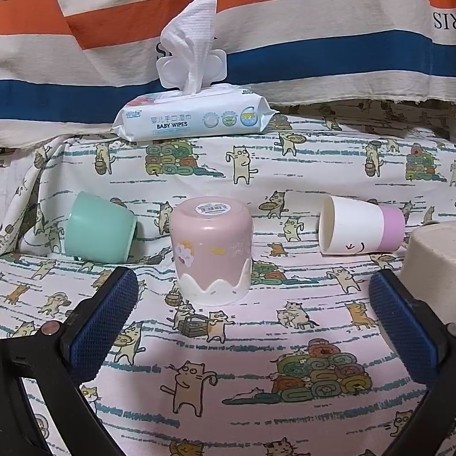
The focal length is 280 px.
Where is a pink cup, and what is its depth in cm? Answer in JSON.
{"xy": [211, 248], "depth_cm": 24.1}
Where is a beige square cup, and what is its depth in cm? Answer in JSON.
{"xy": [447, 273], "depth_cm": 14.3}
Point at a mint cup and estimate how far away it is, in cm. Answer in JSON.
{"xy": [99, 228], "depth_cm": 31.1}
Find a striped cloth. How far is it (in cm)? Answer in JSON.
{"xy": [253, 3], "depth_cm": 36.1}
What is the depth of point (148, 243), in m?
0.38
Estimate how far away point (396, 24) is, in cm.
31.7
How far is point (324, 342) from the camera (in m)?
0.21
